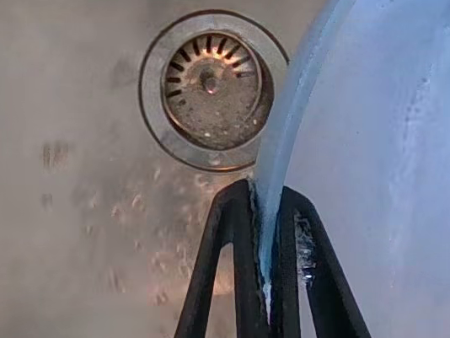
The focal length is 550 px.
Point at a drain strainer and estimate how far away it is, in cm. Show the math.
Position in the image: (213, 67)
Edges: (182, 160), (232, 14)
Size in the image = √((232 − 182)² + (160 − 14)²) = 154 px
Actual size ≈ 10.9 cm
Depth = focal length × actual size / size in the image = 550 × 10.9 / 154 = 38.9 cm
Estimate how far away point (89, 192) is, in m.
0.39
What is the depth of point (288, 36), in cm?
39.8
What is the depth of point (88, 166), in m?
0.39
